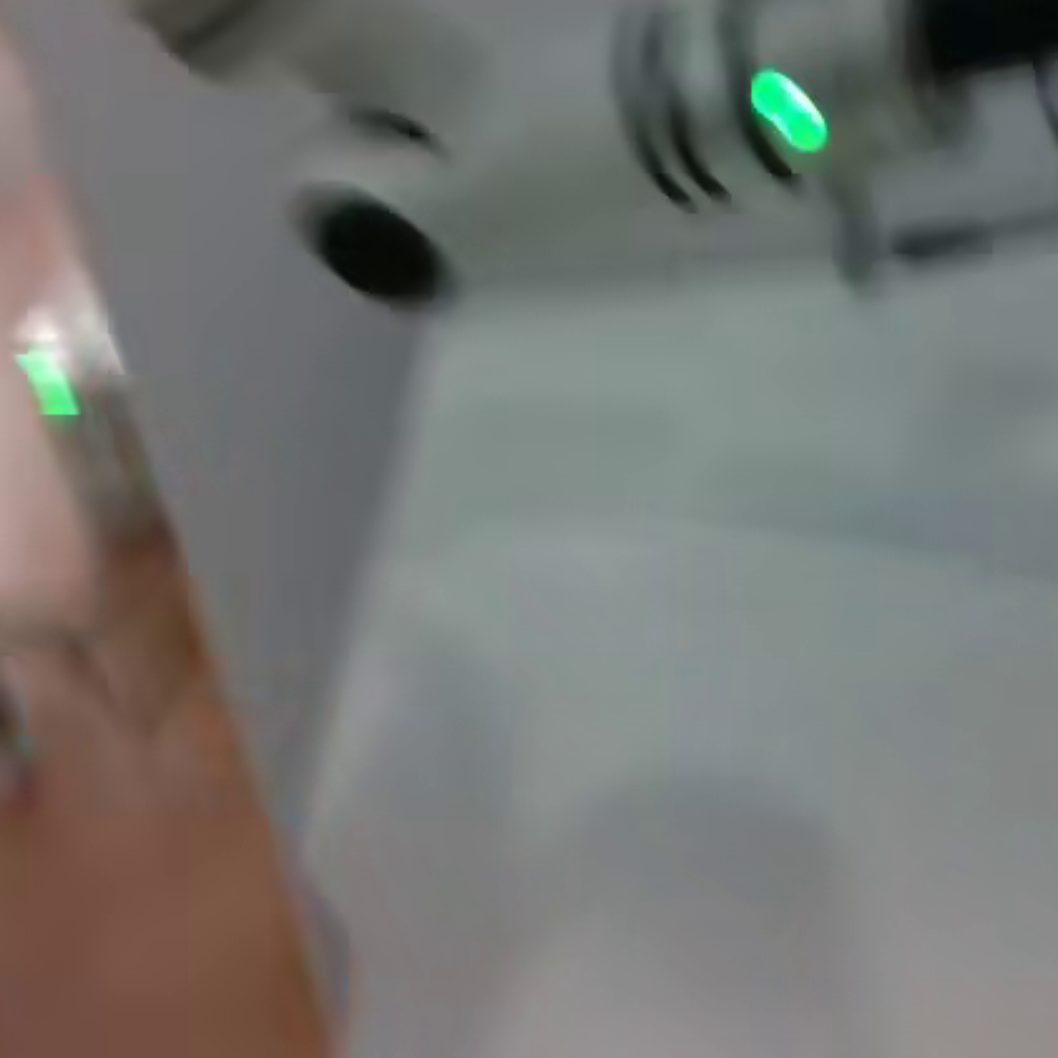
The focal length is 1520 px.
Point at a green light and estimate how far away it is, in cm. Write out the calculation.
Location: (54, 390)
Endpoints: (35, 350), (64, 414)
Span in the image = √((64 - 35)² + (414 - 350)²) = 70 px
True span ≈ 9.7 cm
Depth = focal length · true span / span in the image = 1520 · 9.7 / 70 = 210.6 cm
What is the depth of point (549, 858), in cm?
38.3
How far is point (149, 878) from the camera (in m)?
1.488
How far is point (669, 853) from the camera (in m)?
0.381
